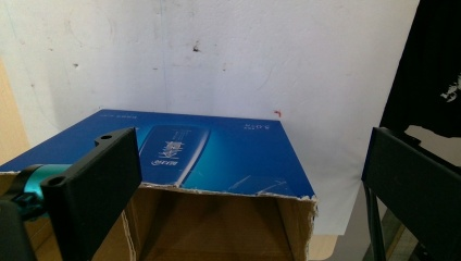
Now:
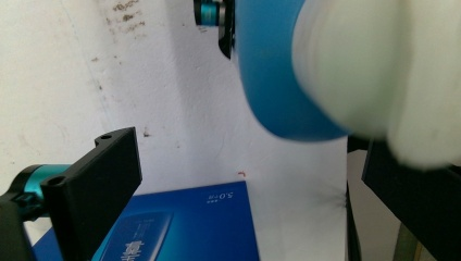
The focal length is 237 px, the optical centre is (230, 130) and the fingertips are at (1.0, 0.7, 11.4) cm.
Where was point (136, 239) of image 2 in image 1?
[176, 140]
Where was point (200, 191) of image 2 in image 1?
[236, 120]
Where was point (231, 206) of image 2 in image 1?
[267, 135]
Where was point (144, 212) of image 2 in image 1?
[180, 124]
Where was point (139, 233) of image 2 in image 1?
[178, 137]
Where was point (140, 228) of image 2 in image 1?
[178, 134]
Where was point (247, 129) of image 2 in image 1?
[296, 67]
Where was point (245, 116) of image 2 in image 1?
[298, 53]
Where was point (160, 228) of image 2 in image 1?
[199, 138]
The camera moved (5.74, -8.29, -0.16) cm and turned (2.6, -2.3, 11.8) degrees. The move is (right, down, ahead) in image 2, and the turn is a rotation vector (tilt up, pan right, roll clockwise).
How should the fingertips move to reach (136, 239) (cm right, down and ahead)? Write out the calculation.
In image 1: (176, 140)
Lens distortion: small
Without the rotation = (176, 140) rotated by (-2.6, 2.3, -11.8) degrees = (190, 160)
Shift in y = 160 − 239 = -79 px
Pixels from centre = 160 − 130 = 30 px
Depth = (focal length × move down − pixels from centre × move ahead) ÷ shift = (237 × (-8.29) − 30 × (-0.16)) ÷ (-79) = (-1964.73 − (-4.8)) ÷ (-79) = -1959.93 ÷ (-79) = 24.8 cm
Right of the camera ≈ -10.0 cm
Down from the camera ≈ 11.5 cm
From the fingertips = (right, down, depth) − fingertips = (-10.0, 11.5, 24.8) − (1.0, 0.7, 11.4) = (-11.0, 10.8, 13.4) cm
If I closed now, would that point be between the fingertips? no
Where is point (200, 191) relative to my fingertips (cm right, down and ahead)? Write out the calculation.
In image 1: (236, 120)
Lens distortion: small
Without the rotation = (236, 120) rotated by (-2.6, 2.3, -11.8) degrees = (244, 129)
Shift in y = 129 − 191 = -62 px
Pixels from centre = 129 − 130 = -1 px
Depth = (focal length × move down − pixels from centre × move ahead) ÷ shift = (237 × (-8.29) − (-1) × (-0.16)) ÷ (-62) = (-1964.73 − 0.16) ÷ (-62) = -1964.89 ÷ (-62) = 31.7 cm
Right of the camera = (x − centre x) × depth ÷ focal length = (200 − 230) × 31.7 ÷ 237 = -4.0 cm
Down from the camera = (y − centre y) × depth ÷ focal length = (191 − 130) × 31.7 ÷ 237 = 8.2 cm
From the fingertips = (right, down, depth) − fingertips = (-4.0, 8.2, 31.7) − (1.0, 0.7, 11.4) = (-5.0, 7.5, 20.3) cm
If I closed now, would that point be between the fingertips? no
